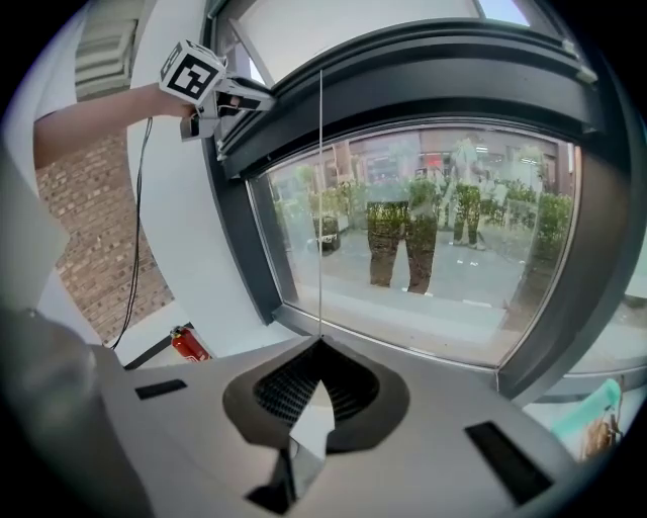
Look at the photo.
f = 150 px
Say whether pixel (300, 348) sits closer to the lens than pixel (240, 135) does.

Yes

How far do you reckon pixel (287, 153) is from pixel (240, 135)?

Approx. 13.8 cm

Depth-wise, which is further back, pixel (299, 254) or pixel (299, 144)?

Pixel (299, 254)

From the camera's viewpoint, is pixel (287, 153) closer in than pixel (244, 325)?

Yes

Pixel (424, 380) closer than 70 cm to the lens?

Yes

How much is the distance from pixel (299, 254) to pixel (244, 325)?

Approx. 39.6 cm

